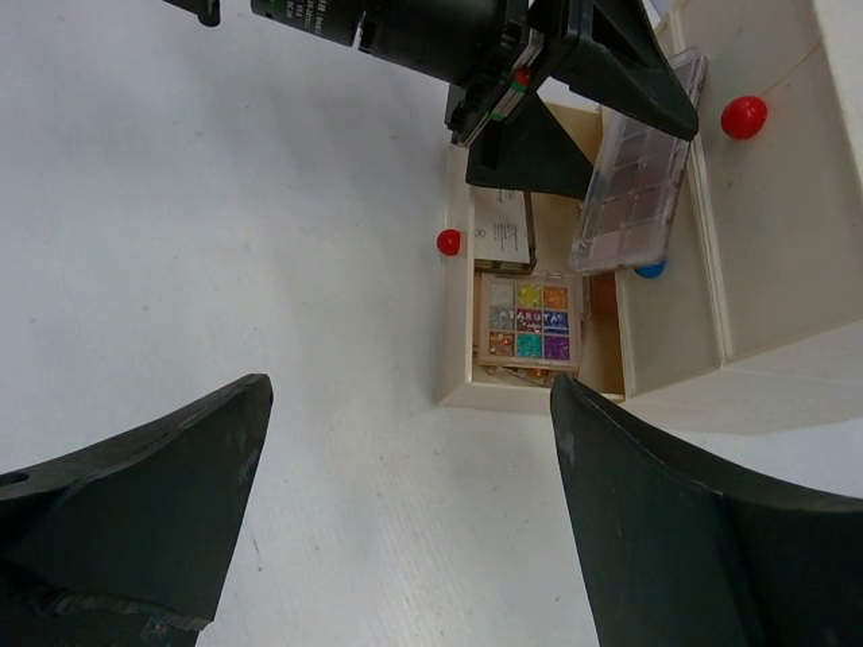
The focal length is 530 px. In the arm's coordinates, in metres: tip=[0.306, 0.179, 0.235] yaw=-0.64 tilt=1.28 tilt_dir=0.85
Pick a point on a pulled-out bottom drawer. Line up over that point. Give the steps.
Pulled-out bottom drawer: at (456, 324)
Going straight down, the gripper lands at: (339, 475)
Gap right in the picture ≈ 0.065 m
Gap up in the picture ≈ 0.092 m
Picture right, in the arm's axes = (cos(yaw), sin(yaw)) = (cos(-0.64), sin(-0.64)) = (0.802, -0.597)
Picture up, in the arm's axes = (-sin(yaw), cos(yaw)) = (0.597, 0.802)
Move = gap right × picture right + gap up × picture up = 0.065 × (0.802, -0.597) + 0.092 × (0.597, 0.802) = (0.107, 0.035) m
Target = tip + move = (0.306, 0.179) + (0.107, 0.035) = (0.413, 0.214) m
Length of the move = √(0.107² + 0.035²) = 0.113 m
Already lined up (within 0.02 m)? 0.113 ≥ 0.02, so no
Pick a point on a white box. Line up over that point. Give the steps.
White box: at (502, 229)
Going straight down, the gripper lands at: (339, 475)
Gap right in the picture ≈ 0.101 m
Gap up in the picture ≈ 0.171 m
Picture right, in the arm's axes = (cos(yaw), sin(yaw)) = (cos(-0.64), sin(-0.64)) = (0.802, -0.597)
Picture up, in the arm's axes = (-sin(yaw), cos(yaw)) = (0.597, 0.802)
Move = gap right × picture right + gap up × picture up = 0.101 × (0.802, -0.597) + 0.171 × (0.597, 0.802) = (0.183, 0.077) m
Target = tip + move = (0.306, 0.179) + (0.183, 0.077) = (0.489, 0.256) m
Length of the move = √(0.183² + 0.077²) = 0.199 m
Already lined up (within 0.02 m)? 0.199 ≥ 0.02, so no
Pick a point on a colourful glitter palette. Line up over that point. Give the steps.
Colourful glitter palette: at (529, 324)
Going straight down, the gripper lands at: (339, 475)
Gap right in the picture ≈ 0.122 m
Gap up in the picture ≈ 0.103 m
Picture right, in the arm's axes = (cos(yaw), sin(yaw)) = (cos(-0.64), sin(-0.64)) = (0.802, -0.597)
Picture up, in the arm's axes = (-sin(yaw), cos(yaw)) = (0.597, 0.802)
Move = gap right × picture right + gap up × picture up = 0.122 × (0.802, -0.597) + 0.103 × (0.597, 0.802) = (0.159, 0.010) m
Target = tip + move = (0.306, 0.179) + (0.159, 0.010) = (0.465, 0.189) m
Length of the move = √(0.159² + 0.010²) = 0.159 m
Already lined up (within 0.02 m)? 0.159 ≥ 0.02, so no
